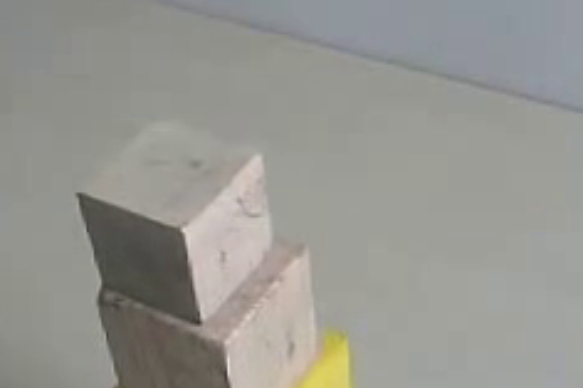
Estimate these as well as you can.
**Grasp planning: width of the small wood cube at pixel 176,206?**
5.7cm

